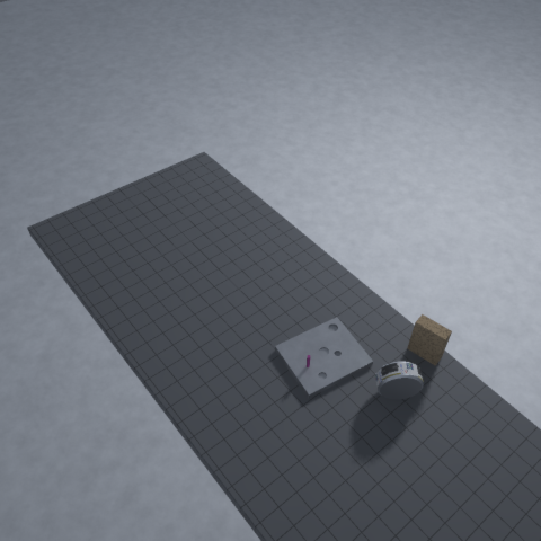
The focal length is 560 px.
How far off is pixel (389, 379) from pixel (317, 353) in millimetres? 167 mm
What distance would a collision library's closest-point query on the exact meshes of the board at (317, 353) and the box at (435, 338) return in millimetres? 86 mm
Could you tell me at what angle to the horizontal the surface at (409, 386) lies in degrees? 90 deg
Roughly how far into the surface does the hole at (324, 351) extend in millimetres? 4 mm
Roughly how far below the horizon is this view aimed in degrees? 47 deg
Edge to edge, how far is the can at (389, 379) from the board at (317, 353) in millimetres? 42 mm
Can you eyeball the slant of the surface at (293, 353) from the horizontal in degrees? 0 deg
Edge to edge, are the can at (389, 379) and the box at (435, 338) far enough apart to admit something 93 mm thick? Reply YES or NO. NO
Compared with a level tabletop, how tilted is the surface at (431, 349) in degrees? 90 deg
